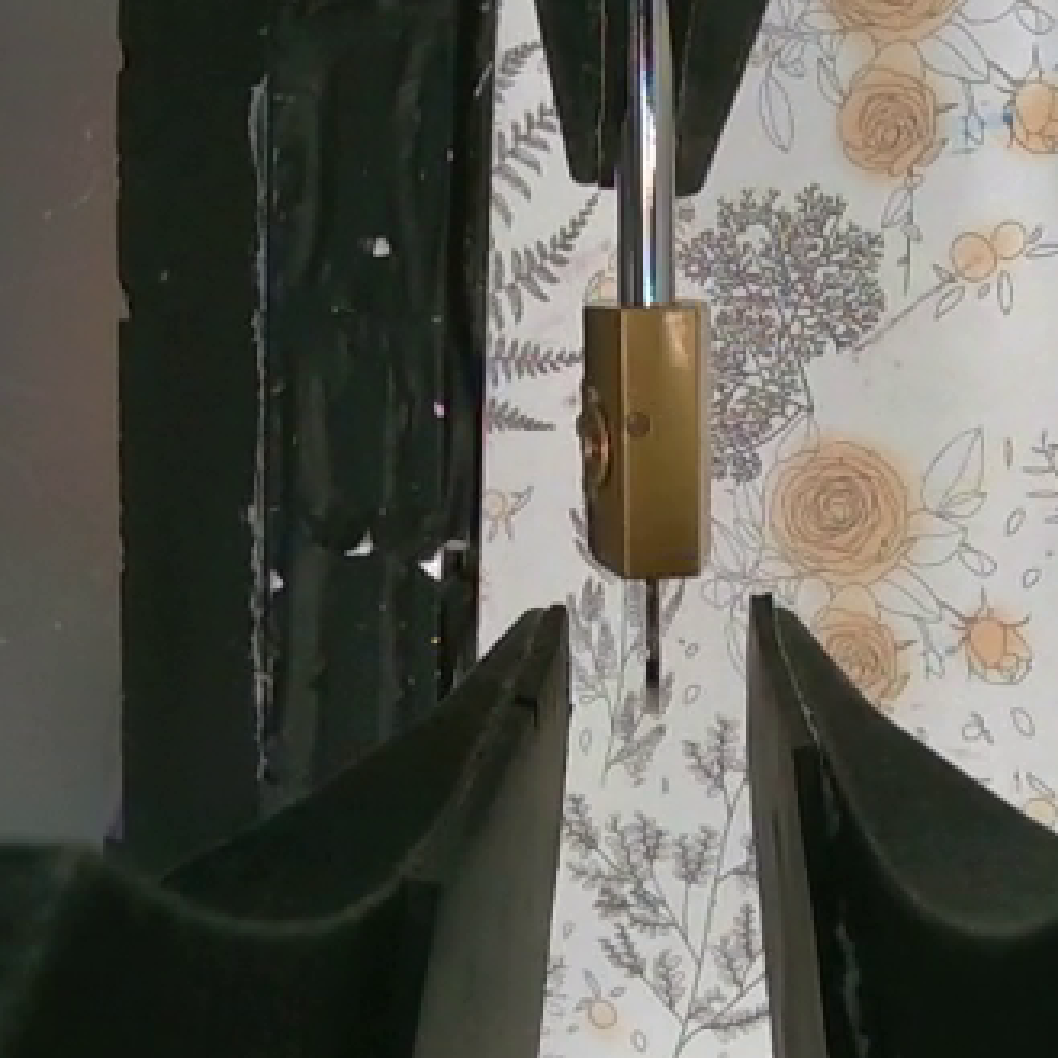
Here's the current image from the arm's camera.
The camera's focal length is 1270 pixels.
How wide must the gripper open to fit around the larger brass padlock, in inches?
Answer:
0.5 inches
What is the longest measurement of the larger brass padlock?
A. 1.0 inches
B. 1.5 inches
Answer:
A. 1.0 inches
